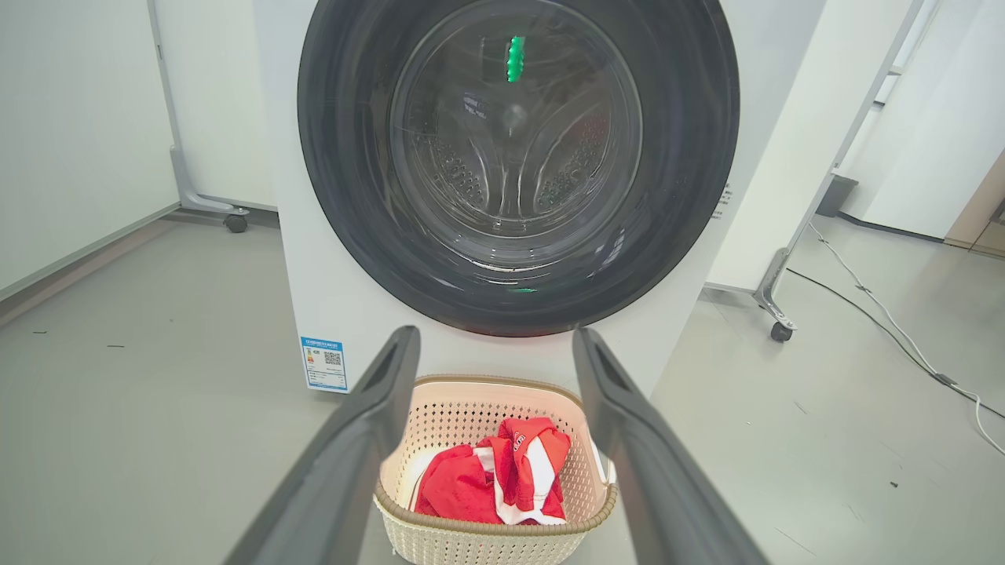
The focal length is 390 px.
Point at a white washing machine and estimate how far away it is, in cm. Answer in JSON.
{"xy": [507, 134], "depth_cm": 48.8}
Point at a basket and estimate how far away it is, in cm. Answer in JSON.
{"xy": [462, 402], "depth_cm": 60.0}
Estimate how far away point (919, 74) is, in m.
2.31
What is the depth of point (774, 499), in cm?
65.4
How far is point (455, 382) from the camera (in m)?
0.58
